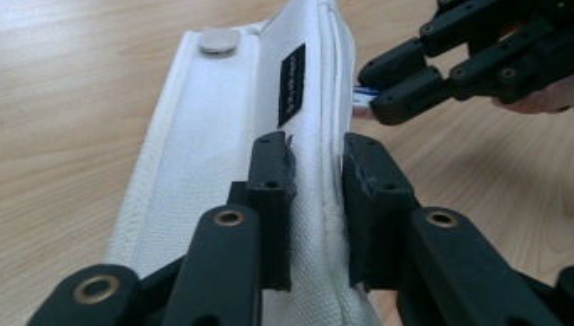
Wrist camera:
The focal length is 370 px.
Q: Range to pixel (15, 37)? A rough figure will do.
A: approx. 23 cm
Q: Range to the case at pixel (222, 162)? A rough figure will do.
A: approx. 20 cm
Q: Range to pixel (480, 116)? A rough figure will do.
A: approx. 32 cm
Q: Range to pixel (151, 115)? A rough figure will do.
A: approx. 22 cm
Q: Range to pixel (464, 32)? A rough figure will do.
A: approx. 21 cm
Q: Range to pixel (506, 105)? A rough figure will do.
A: approx. 21 cm
Q: In this picture, how far from the camera is pixel (313, 202)? A rough figure will do.
A: approx. 10 cm
Q: Estimate the camera's range to pixel (495, 158). A rough figure will do.
A: approx. 29 cm
